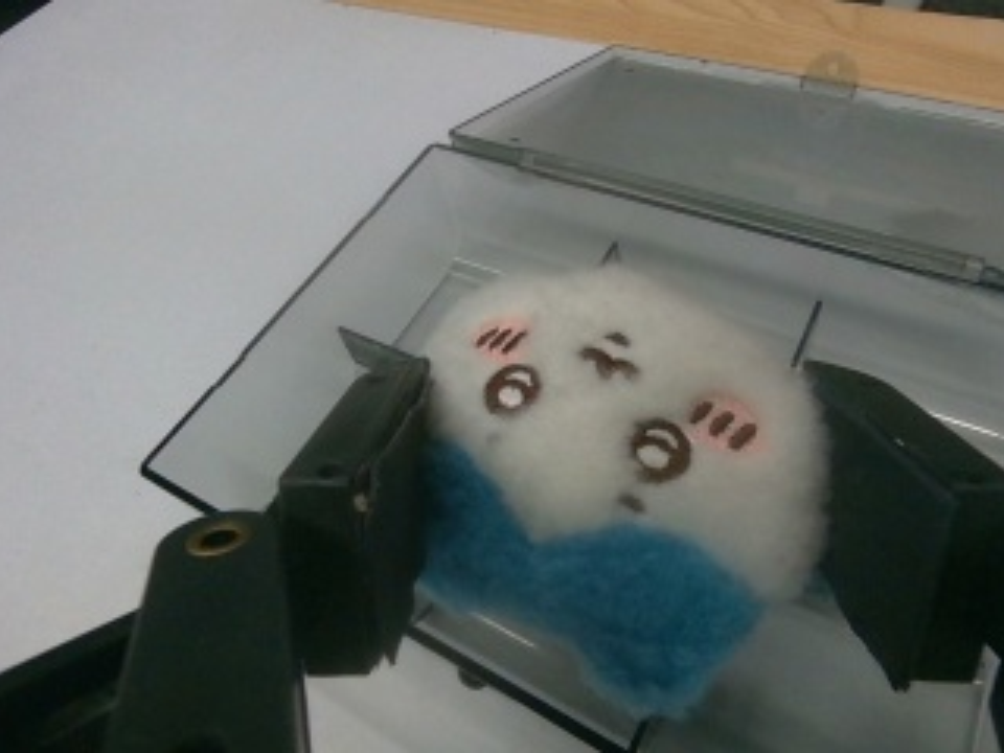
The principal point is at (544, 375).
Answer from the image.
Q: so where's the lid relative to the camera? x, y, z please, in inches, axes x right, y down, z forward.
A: (5.4, -2.4, 8.9)
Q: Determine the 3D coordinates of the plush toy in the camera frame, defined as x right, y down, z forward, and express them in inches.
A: (0.3, 0.4, 2.8)
